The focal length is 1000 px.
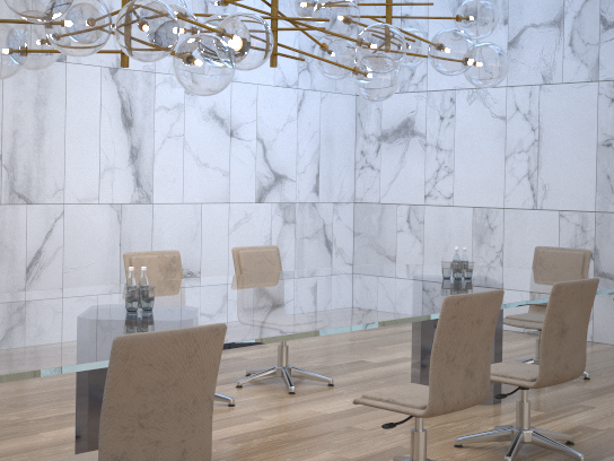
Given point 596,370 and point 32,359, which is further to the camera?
point 596,370

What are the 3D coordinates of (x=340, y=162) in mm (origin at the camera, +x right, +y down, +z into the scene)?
(381, -787, 11514)

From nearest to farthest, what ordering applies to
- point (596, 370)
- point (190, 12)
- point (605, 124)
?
point (190, 12) < point (596, 370) < point (605, 124)

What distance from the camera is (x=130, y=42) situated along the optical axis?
4226mm

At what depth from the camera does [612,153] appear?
958 cm

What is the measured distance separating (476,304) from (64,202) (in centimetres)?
503

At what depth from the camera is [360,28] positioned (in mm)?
11601

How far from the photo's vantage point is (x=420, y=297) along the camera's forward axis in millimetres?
5865

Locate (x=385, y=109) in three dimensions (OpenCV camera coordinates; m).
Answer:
(0.89, -1.38, 11.39)

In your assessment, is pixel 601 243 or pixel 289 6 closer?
pixel 289 6

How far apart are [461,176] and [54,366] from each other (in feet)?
25.3

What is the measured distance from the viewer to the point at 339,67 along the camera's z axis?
6.06 metres

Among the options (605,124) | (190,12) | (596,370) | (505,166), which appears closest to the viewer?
(190,12)

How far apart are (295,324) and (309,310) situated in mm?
537

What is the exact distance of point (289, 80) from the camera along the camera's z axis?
35.5 feet

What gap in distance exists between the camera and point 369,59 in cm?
549

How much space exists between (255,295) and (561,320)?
170 centimetres

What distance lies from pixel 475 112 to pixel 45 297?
6259mm

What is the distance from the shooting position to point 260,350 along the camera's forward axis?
28.9 feet

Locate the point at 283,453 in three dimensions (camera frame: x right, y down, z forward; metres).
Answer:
(-0.13, 1.22, 5.56)

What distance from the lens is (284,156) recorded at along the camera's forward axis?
10.8 meters

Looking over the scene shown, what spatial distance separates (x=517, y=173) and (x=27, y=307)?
6.41 m

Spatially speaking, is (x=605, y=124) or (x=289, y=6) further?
(x=605, y=124)
